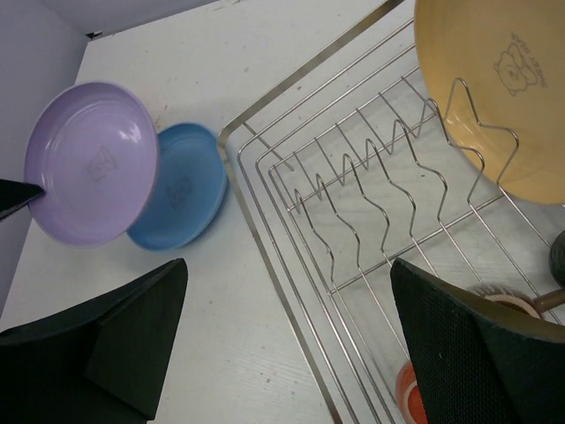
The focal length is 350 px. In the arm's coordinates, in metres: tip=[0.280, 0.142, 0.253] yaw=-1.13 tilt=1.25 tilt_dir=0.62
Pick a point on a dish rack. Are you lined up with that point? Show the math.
Dish rack: pixel (353, 208)
Going straight down, the gripper lands at: (394, 303)
Offset right in the image: about -0.036 m
Offset up in the image: about 0.105 m
Image right, in the arm's axes = (cos(yaw), sin(yaw)) = (cos(-1.13), sin(-1.13)) = (0.427, -0.904)
Image up, in the arm's axes = (-sin(yaw), cos(yaw)) = (0.904, 0.427)
Move = offset right * image right + offset up * image up = -0.036 * (0.427, -0.904) + 0.105 * (0.904, 0.427) = (0.080, 0.077) m
Target = tip + move = (0.280, 0.142) + (0.080, 0.077) = (0.360, 0.219) m
Length of the move = sqrt(0.080^2 + 0.077^2) = 0.111 m
Lined up (within 0.02 m)? 0.111 >= 0.02, so no
